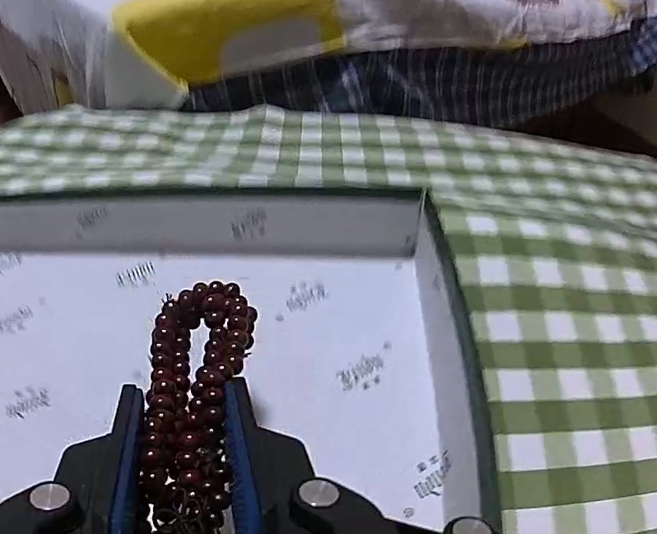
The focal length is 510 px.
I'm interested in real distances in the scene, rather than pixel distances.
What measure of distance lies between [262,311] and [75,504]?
0.457 ft

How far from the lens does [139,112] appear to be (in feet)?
1.242

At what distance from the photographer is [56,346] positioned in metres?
0.181

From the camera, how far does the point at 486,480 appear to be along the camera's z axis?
0.123m

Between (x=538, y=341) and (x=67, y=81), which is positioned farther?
(x=67, y=81)

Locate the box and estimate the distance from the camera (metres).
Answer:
(140, 215), 0.214 metres

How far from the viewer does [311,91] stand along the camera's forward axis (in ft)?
1.581

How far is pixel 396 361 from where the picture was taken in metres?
0.188

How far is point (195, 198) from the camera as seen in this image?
21.1 cm

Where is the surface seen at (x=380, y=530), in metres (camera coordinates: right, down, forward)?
(0.010, 0.039, 0.069)

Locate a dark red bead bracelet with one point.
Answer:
(202, 362)

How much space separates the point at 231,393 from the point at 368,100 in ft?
1.465

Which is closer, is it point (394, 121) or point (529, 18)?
point (394, 121)

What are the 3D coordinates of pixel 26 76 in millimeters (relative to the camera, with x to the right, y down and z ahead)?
(-523, -357, 747)

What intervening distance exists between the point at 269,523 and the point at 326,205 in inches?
6.22

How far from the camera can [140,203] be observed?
0.210 meters

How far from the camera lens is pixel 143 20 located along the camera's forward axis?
355mm

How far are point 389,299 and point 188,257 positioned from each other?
91mm

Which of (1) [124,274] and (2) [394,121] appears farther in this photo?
(2) [394,121]
